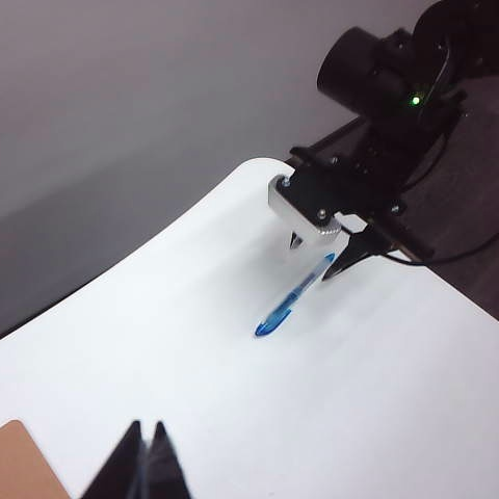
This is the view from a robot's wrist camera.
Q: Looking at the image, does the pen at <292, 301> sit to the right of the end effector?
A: Yes
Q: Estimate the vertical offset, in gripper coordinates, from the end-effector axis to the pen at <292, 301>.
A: Down by 0.214 metres
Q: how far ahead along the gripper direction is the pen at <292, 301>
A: 0.353 metres
